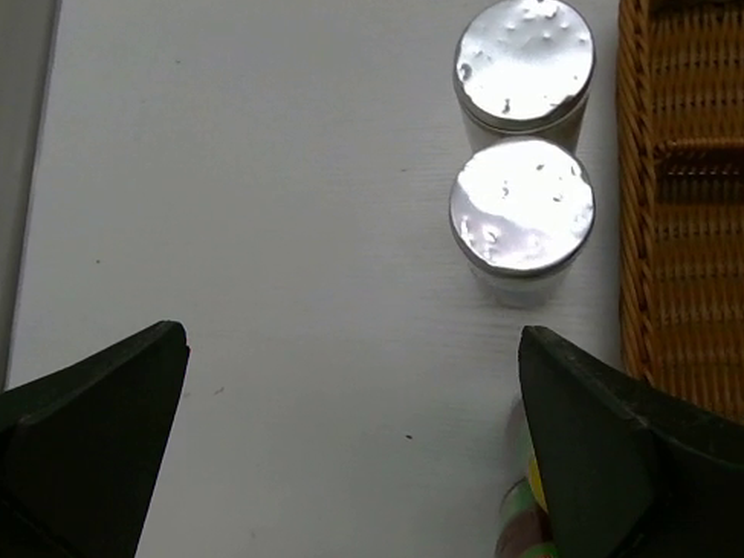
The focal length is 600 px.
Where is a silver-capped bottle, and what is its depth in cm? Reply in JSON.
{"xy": [526, 51], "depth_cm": 24.8}
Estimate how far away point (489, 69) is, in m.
0.25
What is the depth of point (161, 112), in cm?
46.5
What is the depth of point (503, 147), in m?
0.24
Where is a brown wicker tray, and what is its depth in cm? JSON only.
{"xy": [743, 103], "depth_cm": 36.0}
